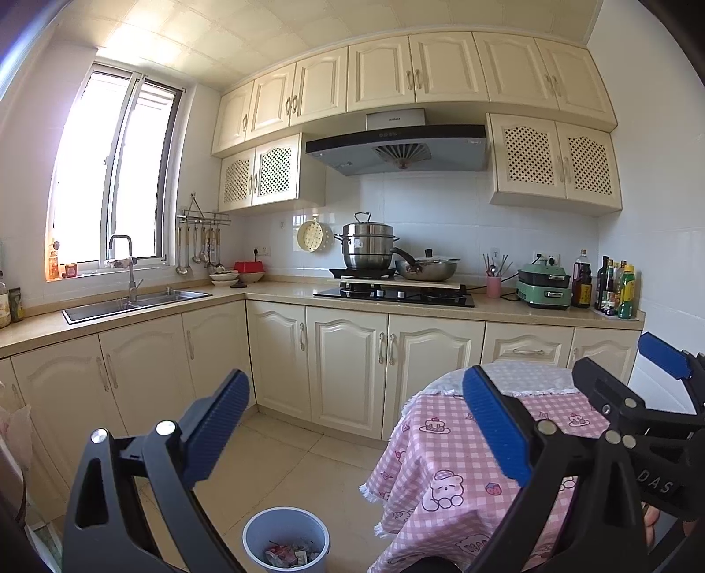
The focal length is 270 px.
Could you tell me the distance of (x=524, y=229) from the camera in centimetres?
133.7

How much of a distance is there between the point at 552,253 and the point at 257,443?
79.04 inches

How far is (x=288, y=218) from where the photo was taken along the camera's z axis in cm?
193.9

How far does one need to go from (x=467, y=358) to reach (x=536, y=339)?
304mm

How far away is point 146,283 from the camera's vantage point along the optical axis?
1300mm

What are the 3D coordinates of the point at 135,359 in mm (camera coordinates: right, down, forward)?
(-885, 258, 809)

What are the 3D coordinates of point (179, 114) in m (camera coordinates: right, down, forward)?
(-1.307, -1.346, 1.370)

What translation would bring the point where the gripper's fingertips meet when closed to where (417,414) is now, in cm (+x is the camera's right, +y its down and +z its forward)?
(11.9, 19.0, 33.6)

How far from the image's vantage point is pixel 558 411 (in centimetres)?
40.0

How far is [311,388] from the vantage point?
1.351m

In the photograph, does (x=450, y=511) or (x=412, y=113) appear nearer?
(x=450, y=511)

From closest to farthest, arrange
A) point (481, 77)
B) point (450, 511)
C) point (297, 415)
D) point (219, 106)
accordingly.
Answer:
point (450, 511)
point (481, 77)
point (297, 415)
point (219, 106)

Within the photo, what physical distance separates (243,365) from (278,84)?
1812 mm

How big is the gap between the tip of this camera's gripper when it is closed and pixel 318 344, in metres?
1.190

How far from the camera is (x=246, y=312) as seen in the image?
145.3 cm

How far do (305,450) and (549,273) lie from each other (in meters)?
1.461

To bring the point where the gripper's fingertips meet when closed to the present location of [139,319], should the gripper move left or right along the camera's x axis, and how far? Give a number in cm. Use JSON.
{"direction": "left", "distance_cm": 86.2}

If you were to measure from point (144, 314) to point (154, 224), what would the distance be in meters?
0.942

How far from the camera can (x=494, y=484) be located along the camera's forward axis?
26.6cm

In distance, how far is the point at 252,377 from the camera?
150.3 cm

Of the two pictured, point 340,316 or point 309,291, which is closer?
point 340,316

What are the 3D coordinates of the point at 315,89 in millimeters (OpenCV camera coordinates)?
(-233, -1220, 1259)

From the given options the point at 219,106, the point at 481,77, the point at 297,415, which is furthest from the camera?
the point at 219,106

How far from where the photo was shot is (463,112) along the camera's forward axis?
108.5 cm

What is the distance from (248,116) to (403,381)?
1907 millimetres

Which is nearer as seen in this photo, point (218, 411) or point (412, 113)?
point (218, 411)

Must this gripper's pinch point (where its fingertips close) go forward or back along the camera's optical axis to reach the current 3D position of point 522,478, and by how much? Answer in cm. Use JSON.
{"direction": "back", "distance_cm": 7.0}
